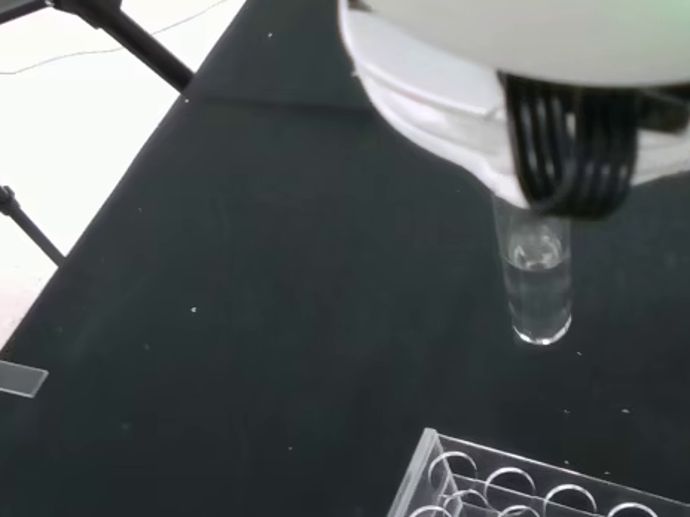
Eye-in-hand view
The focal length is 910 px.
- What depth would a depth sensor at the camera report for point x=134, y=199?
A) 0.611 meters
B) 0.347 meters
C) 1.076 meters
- A)
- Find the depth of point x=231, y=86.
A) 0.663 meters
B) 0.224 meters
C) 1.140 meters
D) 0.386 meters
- A)
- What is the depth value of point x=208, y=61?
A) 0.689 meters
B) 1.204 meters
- A)
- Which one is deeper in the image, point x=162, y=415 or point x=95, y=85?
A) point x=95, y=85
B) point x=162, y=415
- A)
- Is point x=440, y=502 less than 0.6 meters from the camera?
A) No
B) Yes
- B)
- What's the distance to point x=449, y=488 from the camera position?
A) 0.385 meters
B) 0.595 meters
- A)
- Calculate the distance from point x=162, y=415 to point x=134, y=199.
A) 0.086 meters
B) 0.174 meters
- B)
